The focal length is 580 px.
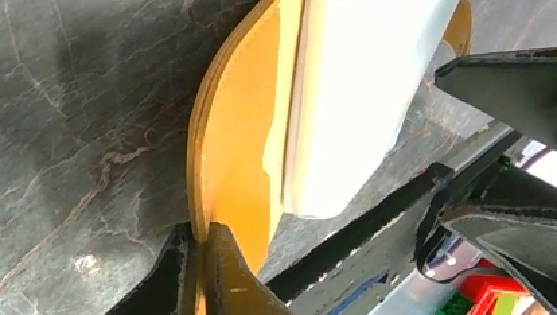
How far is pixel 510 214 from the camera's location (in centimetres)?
17.8

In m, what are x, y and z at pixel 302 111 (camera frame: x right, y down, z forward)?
(0.007, -0.015, 0.189)

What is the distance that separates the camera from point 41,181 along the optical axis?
12.7 cm

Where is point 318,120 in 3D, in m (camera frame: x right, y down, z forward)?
(0.012, -0.012, 0.190)

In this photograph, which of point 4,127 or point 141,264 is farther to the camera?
point 141,264

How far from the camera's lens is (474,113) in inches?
16.10

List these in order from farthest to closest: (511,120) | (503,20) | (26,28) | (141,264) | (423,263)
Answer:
(423,263) > (503,20) > (511,120) > (141,264) > (26,28)

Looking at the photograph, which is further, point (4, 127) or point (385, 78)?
point (385, 78)

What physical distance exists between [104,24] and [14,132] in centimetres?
2.9

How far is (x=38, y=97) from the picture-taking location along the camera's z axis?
0.377 ft

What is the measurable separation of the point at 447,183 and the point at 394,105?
0.867 feet

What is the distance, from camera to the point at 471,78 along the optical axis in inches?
8.37

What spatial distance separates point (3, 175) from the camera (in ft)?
0.387

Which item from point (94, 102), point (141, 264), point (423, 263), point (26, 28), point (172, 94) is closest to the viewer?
point (26, 28)

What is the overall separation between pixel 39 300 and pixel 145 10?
8.2cm

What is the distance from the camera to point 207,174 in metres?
0.145

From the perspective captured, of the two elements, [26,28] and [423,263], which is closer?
[26,28]

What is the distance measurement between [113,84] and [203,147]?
0.027m

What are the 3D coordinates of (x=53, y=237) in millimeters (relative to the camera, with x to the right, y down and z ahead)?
(-57, 20, 140)

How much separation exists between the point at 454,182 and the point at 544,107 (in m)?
0.246

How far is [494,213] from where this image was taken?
0.177m

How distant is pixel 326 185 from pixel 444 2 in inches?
2.83

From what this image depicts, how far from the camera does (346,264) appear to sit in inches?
14.19
